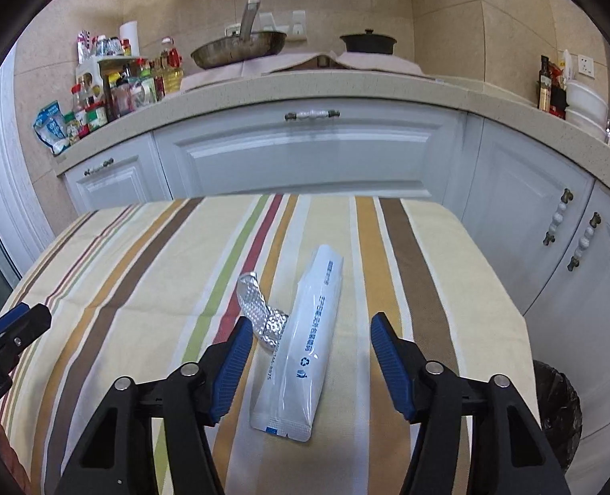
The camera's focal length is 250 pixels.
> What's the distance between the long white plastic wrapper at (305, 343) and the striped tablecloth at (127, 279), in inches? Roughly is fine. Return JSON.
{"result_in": 9}
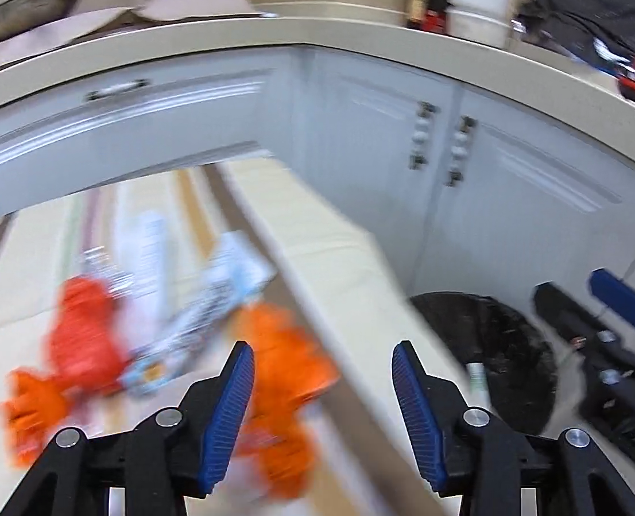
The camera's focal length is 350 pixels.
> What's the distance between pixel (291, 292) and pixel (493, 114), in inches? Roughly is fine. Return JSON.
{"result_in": 15}
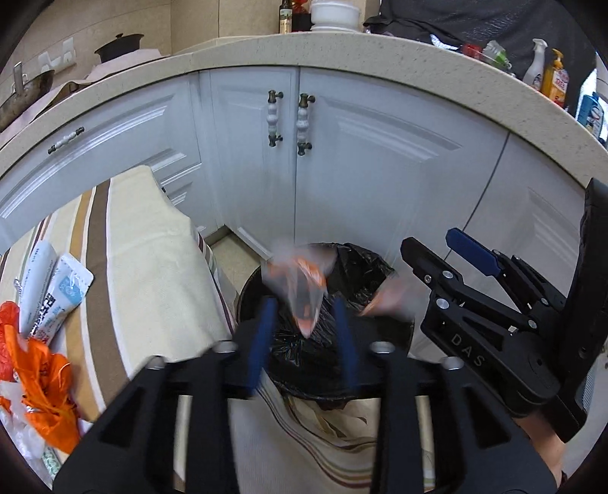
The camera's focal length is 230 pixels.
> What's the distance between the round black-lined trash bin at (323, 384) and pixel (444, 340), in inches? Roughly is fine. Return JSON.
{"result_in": 11}
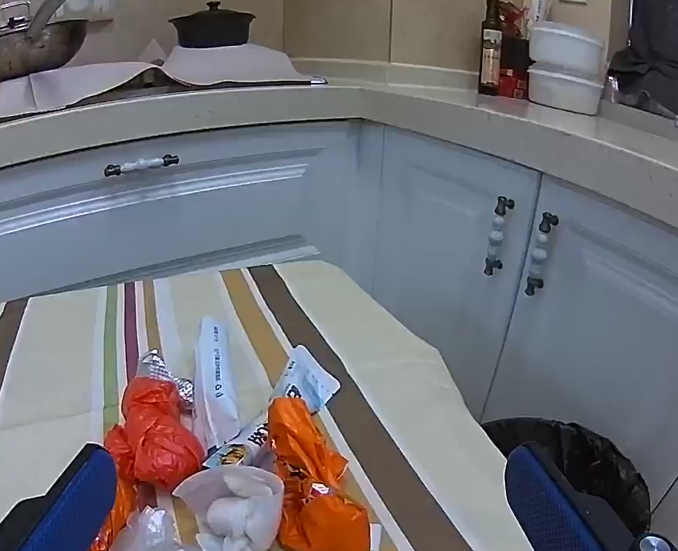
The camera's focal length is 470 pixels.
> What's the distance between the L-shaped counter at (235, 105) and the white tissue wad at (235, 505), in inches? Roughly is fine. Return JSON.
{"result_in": 25}
